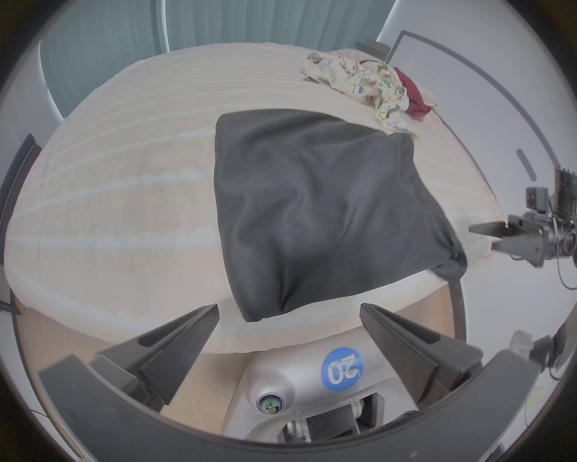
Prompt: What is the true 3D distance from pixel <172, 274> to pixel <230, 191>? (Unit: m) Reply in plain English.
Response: Measured in 3D, the distance from pixel <172, 274> to pixel <230, 191> is 0.091 m.

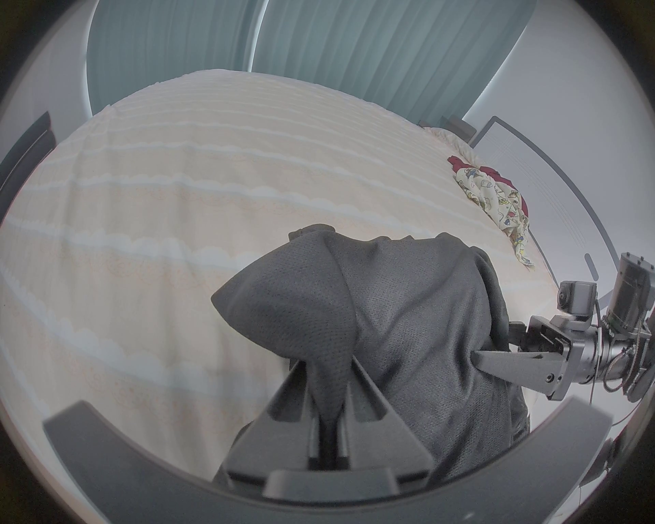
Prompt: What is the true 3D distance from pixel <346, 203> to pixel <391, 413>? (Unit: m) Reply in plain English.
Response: Measured in 3D, the distance from pixel <346, 203> to pixel <391, 413> is 0.180 m.

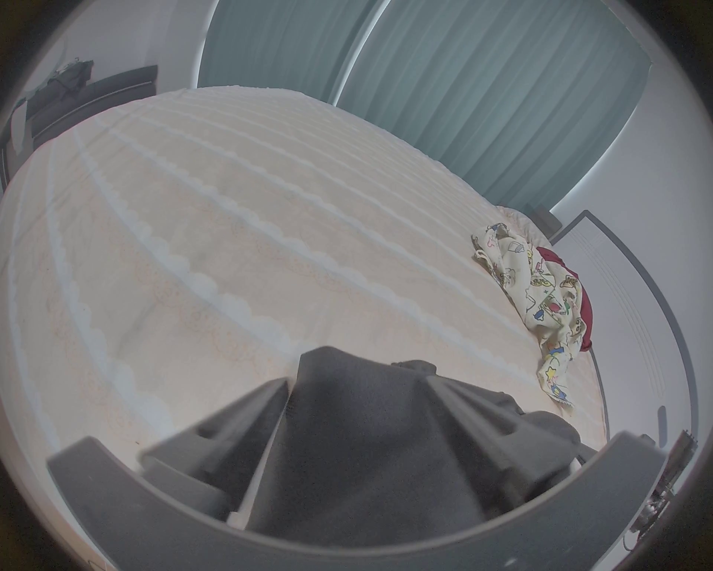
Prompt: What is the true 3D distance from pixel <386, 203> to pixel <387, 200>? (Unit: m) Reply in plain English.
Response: Measured in 3D, the distance from pixel <386, 203> to pixel <387, 200> is 0.013 m.

